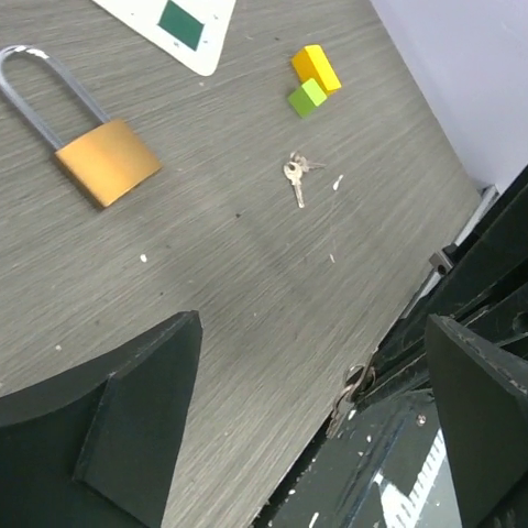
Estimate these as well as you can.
Which way, right or left, would the brass padlock travel in the picture if someone kicked it straight at the small silver key at <292, 167>? Answer in JSON.
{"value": "right"}
Which way, left or right, should you tell someone standing in front of the camera and facing it to turn so the brass padlock is straight ahead? Answer in JSON.
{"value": "right"}
